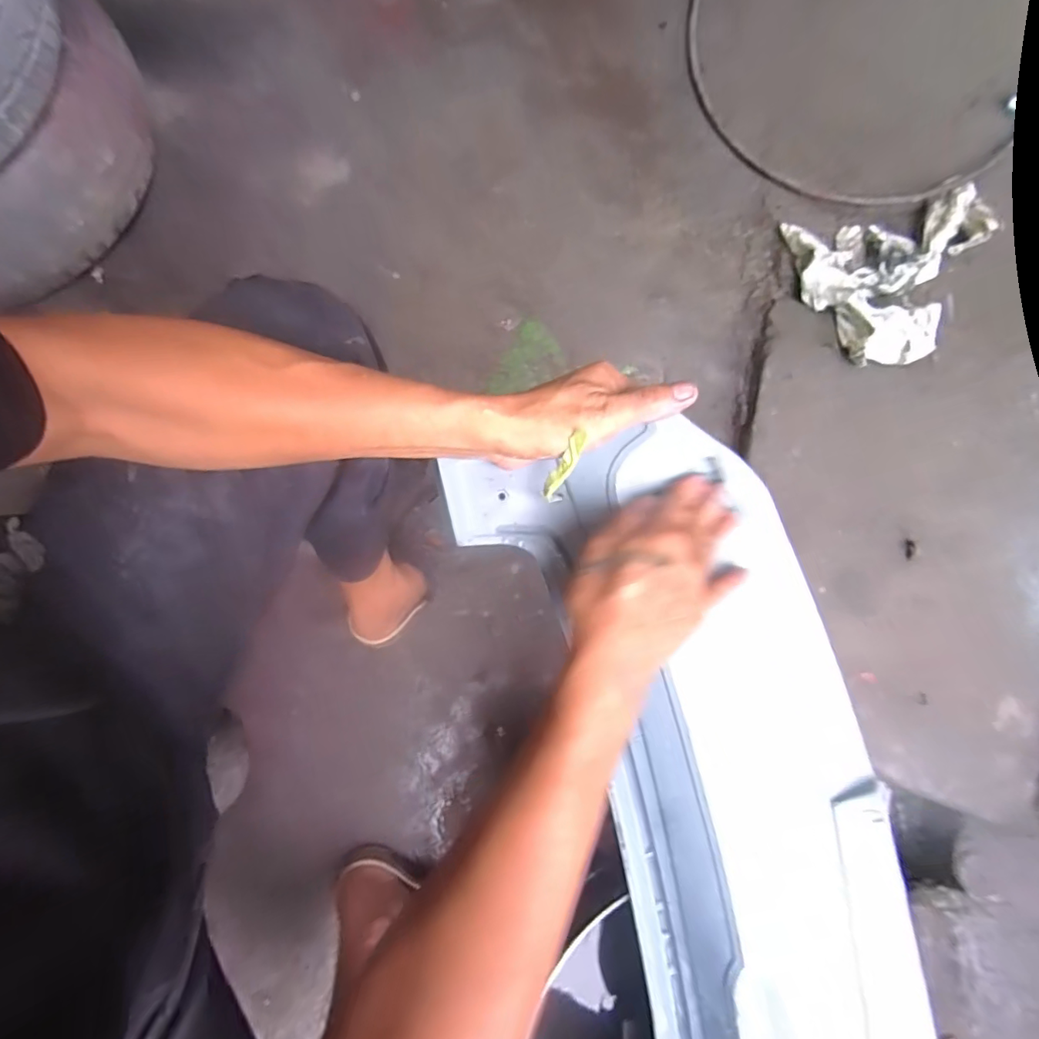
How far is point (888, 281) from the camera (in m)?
0.831
